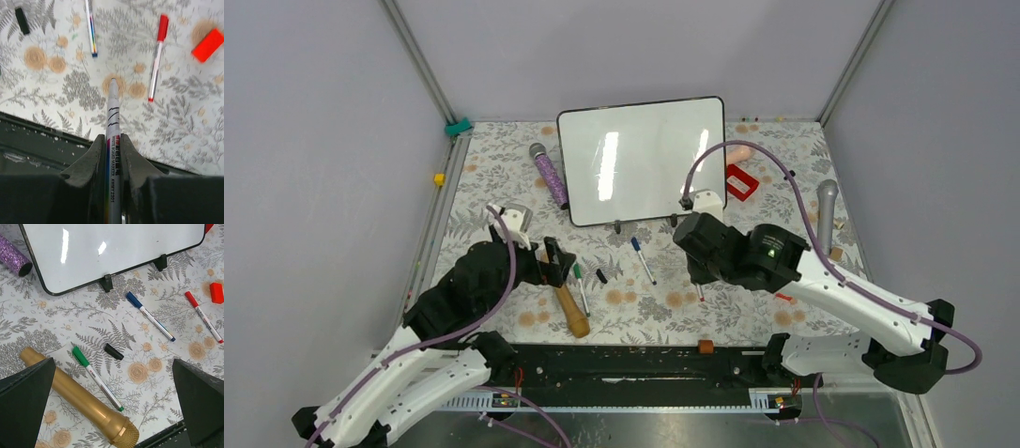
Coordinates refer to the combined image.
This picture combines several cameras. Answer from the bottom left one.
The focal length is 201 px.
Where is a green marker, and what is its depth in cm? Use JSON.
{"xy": [96, 378], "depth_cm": 35.7}
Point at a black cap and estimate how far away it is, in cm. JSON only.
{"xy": [113, 351], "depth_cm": 38.0}
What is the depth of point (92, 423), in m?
0.341
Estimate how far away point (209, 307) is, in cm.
48.4
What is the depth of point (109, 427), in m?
0.308
